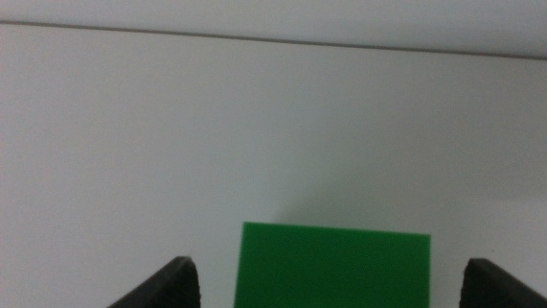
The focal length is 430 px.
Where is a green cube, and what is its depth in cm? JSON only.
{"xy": [332, 284], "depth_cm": 11.8}
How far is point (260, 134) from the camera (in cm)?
16.8
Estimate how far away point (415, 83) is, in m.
0.172
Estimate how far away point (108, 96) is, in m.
0.172
